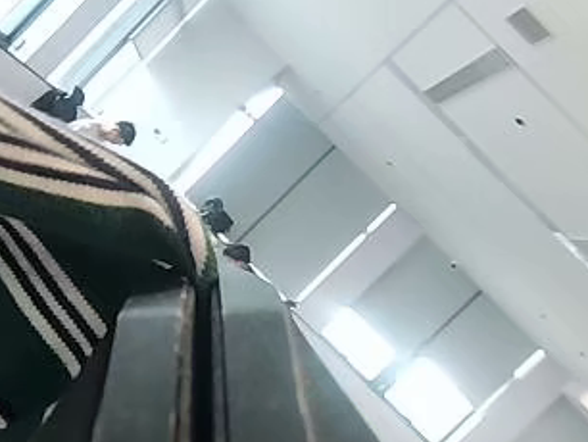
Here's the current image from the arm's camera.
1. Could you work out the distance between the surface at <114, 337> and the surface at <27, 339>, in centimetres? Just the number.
4.2
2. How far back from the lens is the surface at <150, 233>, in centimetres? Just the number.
8.7
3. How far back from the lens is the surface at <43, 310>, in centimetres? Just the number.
9.9
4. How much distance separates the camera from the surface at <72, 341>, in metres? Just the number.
0.100
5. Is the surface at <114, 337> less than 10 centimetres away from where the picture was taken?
yep
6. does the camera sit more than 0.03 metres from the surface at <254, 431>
yep
